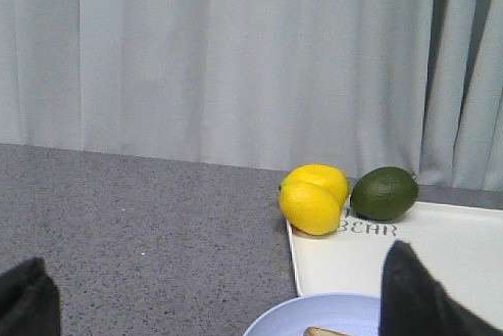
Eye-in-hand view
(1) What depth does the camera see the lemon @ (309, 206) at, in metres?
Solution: Close to 0.572 metres.
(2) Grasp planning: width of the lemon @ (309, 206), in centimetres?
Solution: 5.4 centimetres, roughly.
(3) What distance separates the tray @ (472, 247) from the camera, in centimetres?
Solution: Depth: 62.0 centimetres.
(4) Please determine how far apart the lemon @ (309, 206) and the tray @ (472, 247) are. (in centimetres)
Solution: Around 21.9 centimetres.
